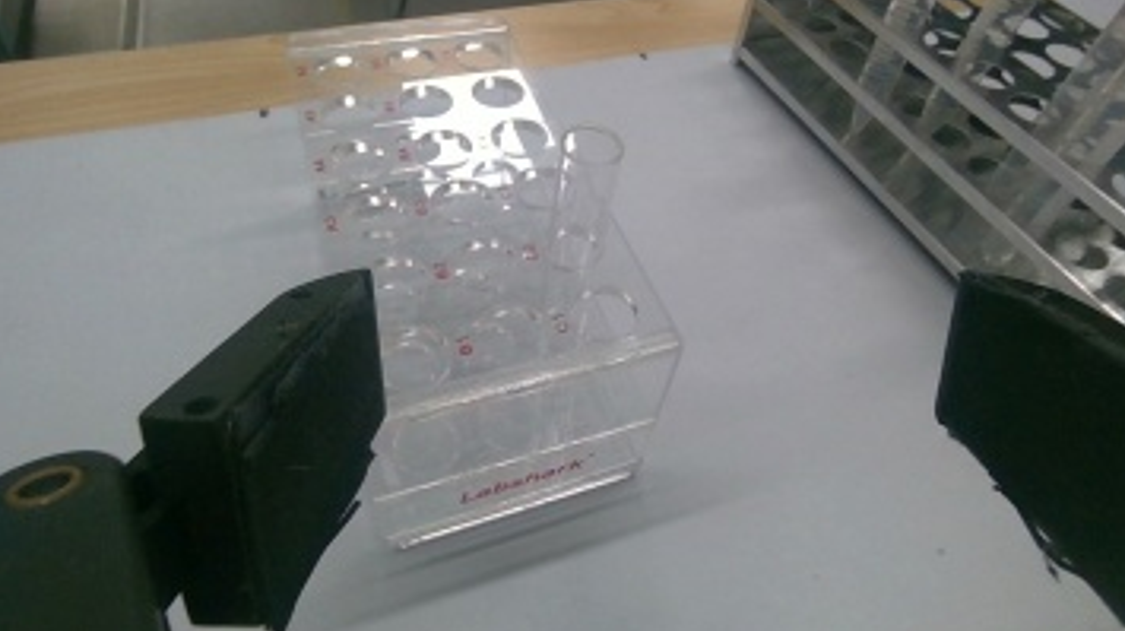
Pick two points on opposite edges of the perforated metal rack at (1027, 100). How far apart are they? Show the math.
True size ≈ 12.6 cm
Edges: (932, 251), (1080, 18)
Size in the image = √((1080 - 932)² + (251 - 18)²) = 276 px
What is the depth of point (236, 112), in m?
0.348
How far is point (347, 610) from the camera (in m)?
0.188
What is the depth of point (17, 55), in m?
1.280
